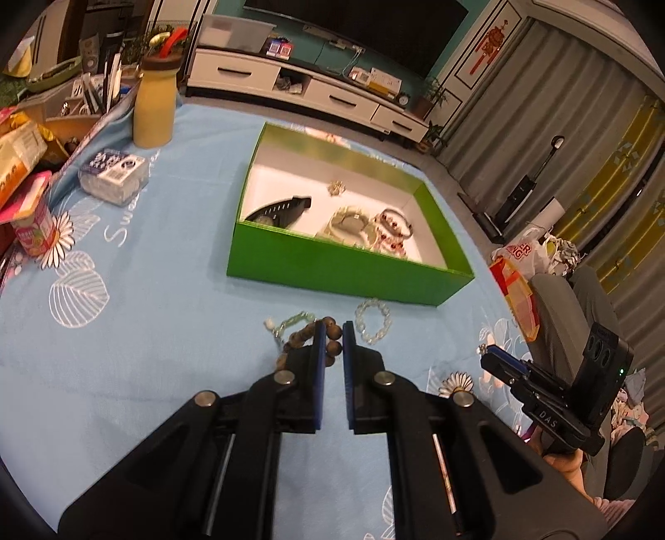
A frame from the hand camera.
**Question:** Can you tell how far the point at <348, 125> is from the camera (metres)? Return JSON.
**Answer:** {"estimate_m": 1.889}

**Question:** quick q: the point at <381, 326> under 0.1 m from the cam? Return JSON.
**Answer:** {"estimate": false}

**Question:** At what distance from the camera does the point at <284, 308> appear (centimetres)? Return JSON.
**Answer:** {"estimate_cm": 23.4}

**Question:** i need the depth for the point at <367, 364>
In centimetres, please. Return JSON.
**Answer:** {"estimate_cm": 8.8}

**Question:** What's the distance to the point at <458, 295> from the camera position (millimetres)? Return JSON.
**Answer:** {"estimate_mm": 371}

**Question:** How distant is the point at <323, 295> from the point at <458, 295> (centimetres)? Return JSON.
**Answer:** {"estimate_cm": 23.7}

